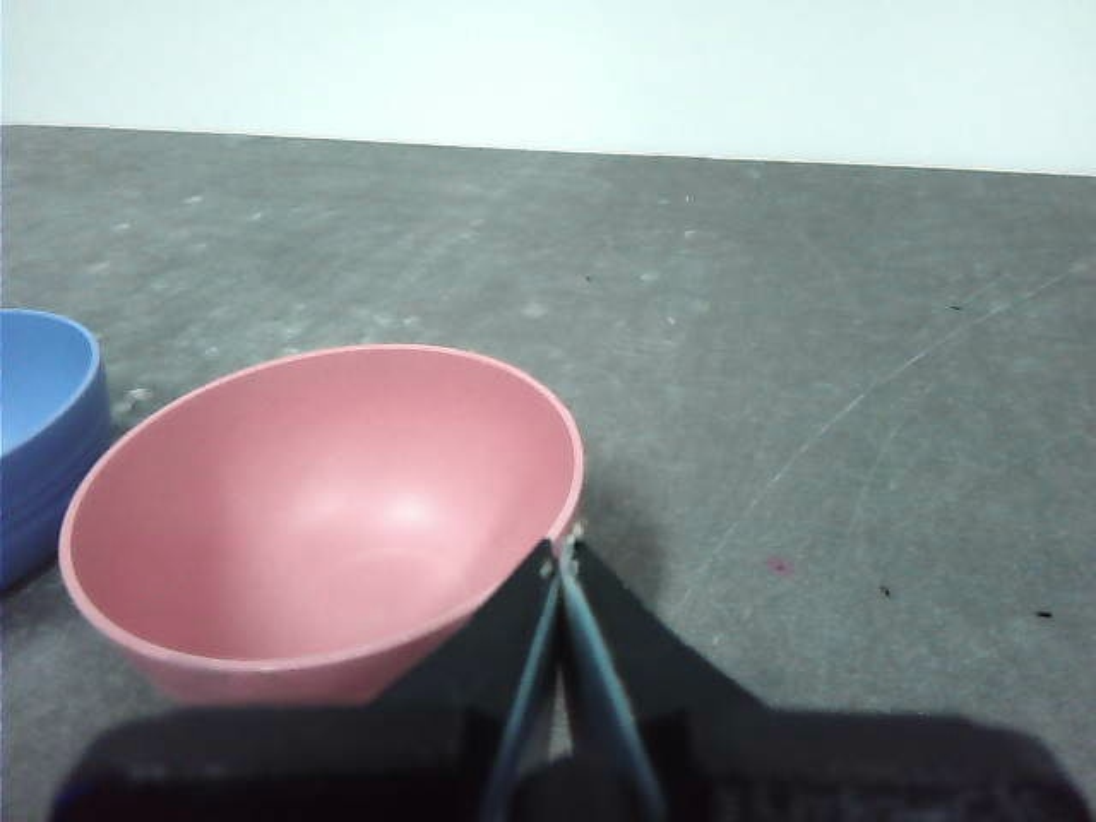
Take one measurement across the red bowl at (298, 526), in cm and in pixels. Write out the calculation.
Real span ≈ 14.4 cm
Edges: (135, 663), (496, 359)
Span in the image = √((496 − 135)² + (663 − 359)²) = 472 px
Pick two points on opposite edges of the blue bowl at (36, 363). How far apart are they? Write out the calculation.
Real span ≈ 9.6 cm
Edges: (55, 315), (55, 547)
Span in the image = 547 − 315 = 232 px
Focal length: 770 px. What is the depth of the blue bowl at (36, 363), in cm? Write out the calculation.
Distance = focal length × real span ÷ span in the image = 770 × 9.6 ÷ 232 = 31.9 cm
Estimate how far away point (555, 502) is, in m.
0.241
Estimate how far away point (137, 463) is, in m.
0.241
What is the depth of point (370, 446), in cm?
29.4
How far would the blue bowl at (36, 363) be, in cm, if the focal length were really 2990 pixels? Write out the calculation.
Distance = focal length × real span ÷ span in the image = 2990 × 9.6 ÷ 232 = 123.7 cm
